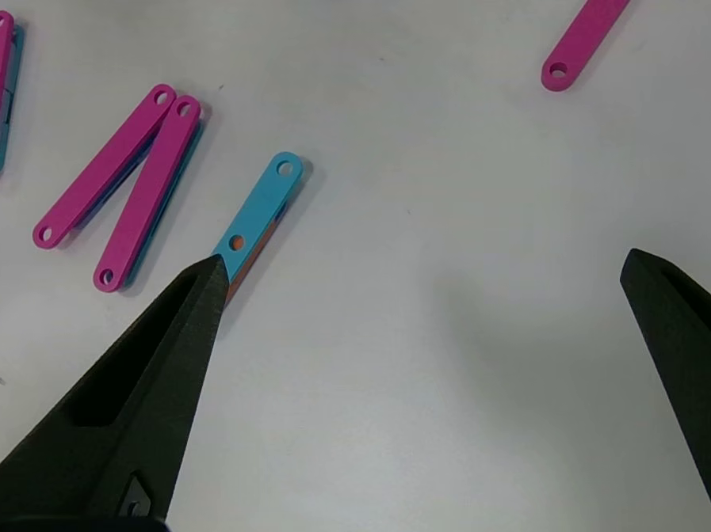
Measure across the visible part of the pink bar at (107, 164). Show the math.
Real size ≈ 12.9 cm
Edge pixels: (38, 246), (172, 89)
Size in pixels = √((172 - 38)² + (246 - 89)²) = 206 px
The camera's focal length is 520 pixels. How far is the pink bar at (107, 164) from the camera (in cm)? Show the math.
Depth = focal length × real size / size in pixels = 520 × 12.9 / 206 = 32.6 cm
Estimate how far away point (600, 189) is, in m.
0.263
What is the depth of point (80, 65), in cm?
35.6
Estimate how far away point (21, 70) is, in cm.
36.7
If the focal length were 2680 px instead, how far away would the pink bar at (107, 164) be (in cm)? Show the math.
Depth = focal length × real size / size in pixels = 2680 × 12.9 / 206 = 167.8 cm
